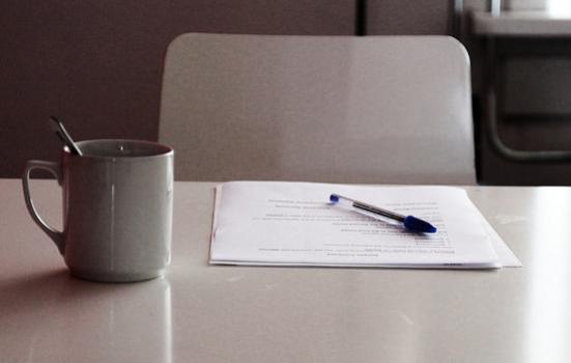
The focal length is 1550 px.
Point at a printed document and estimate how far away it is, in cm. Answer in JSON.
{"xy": [349, 231], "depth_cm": 121.3}
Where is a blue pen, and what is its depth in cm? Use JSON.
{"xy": [383, 213], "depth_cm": 124.3}
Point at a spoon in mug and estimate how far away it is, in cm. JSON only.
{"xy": [64, 136], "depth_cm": 107.6}
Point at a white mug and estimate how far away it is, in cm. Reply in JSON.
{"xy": [112, 208], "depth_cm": 106.7}
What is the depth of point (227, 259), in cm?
114.0
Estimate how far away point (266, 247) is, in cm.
117.1
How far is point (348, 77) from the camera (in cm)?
166.3
